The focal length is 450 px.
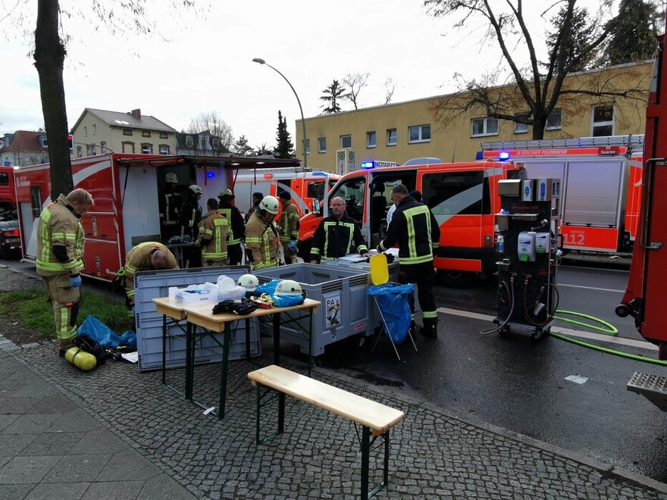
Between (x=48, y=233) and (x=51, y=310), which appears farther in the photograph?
(x=51, y=310)

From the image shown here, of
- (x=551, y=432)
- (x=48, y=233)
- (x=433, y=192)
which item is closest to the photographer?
(x=551, y=432)

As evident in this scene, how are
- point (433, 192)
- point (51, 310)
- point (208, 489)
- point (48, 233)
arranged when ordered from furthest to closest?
point (433, 192)
point (51, 310)
point (48, 233)
point (208, 489)

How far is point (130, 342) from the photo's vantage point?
537 cm

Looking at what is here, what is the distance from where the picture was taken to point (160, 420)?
3.73 meters

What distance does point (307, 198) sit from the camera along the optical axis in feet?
48.0

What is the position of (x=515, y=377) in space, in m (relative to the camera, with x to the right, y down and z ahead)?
(1.88, 1.32, 4.66)

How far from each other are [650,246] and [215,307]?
3.21 metres

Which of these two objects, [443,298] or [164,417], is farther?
[443,298]

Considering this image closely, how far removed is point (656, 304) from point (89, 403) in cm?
464

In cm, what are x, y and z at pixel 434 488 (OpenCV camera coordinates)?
(64, 151, 287)

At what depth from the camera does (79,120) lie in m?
59.6

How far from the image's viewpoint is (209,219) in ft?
22.8

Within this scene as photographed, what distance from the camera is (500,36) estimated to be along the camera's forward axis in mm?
15875

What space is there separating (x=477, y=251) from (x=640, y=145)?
5.83m

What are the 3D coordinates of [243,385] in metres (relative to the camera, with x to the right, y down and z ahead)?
(-0.87, 1.31, 4.38)

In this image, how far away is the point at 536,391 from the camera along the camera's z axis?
4.33m

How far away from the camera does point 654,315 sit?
3.18 m

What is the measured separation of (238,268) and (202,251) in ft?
7.36

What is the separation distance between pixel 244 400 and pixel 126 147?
5957 cm

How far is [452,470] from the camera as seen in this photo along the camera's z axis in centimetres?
304

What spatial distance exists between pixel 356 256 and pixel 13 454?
4140mm
